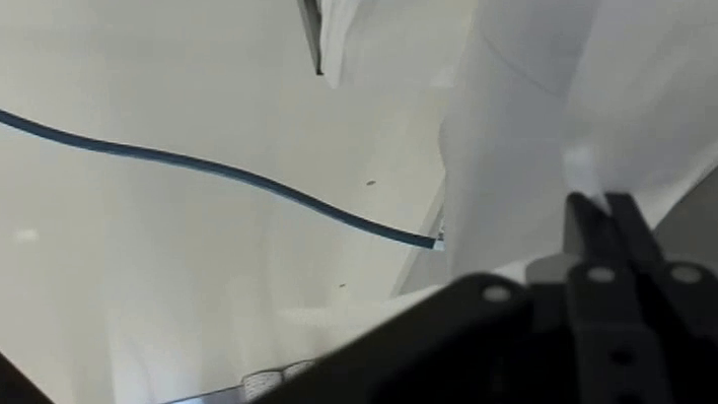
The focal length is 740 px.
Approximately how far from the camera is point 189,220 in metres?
1.070

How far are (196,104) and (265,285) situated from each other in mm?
650

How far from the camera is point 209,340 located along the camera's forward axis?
164.2 centimetres

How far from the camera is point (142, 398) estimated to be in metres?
1.941

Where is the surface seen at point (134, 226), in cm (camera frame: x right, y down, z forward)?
(-29.4, 3.1, 104.6)

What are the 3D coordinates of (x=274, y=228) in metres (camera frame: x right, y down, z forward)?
(-0.127, 0.040, 1.176)

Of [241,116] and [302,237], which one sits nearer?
[241,116]

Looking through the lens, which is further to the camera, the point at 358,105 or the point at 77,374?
the point at 77,374

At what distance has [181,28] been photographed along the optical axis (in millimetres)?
694

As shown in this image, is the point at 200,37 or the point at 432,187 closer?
the point at 200,37

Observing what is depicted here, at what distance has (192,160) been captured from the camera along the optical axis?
572 mm

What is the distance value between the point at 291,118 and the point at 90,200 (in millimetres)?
268

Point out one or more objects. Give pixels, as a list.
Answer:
- cable (166, 157)

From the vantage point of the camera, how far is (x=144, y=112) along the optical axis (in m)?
0.804

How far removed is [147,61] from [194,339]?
968mm

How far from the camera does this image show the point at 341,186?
1092mm

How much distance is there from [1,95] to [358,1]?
1.305 feet

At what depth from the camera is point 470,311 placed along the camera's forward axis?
112 millimetres
